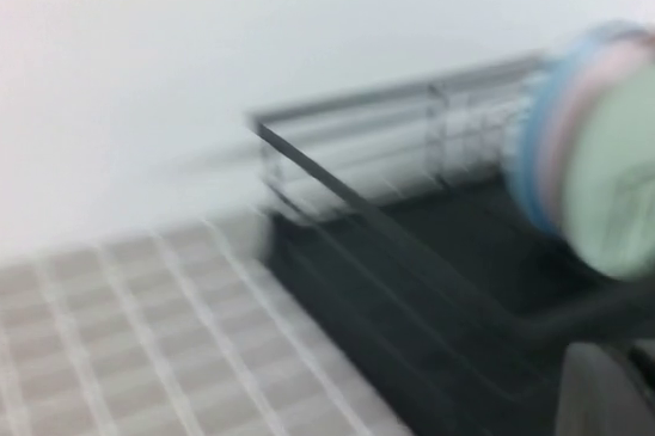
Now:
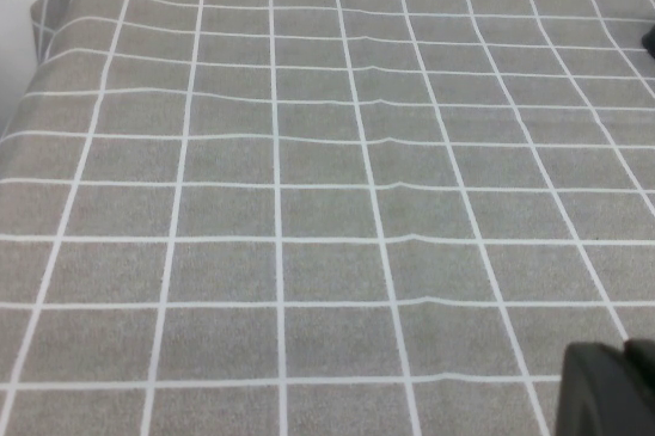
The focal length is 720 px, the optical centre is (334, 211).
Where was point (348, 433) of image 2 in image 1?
out of view
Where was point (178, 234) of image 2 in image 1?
out of view
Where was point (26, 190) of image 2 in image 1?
out of view
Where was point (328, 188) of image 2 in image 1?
out of view
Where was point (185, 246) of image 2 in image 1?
out of view
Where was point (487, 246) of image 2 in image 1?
out of view
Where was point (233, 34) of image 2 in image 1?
out of view
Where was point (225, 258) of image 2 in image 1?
out of view
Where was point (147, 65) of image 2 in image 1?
out of view
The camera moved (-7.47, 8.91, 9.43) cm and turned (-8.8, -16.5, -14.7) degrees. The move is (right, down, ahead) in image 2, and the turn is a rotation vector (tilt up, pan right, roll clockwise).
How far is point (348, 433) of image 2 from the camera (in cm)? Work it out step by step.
Match in image 1: out of view, so can't triangulate
Estimated depth ≈ 25.8 cm
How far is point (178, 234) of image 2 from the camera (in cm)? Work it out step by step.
Match in image 1: out of view, so can't triangulate
Estimated depth ≈ 32.4 cm
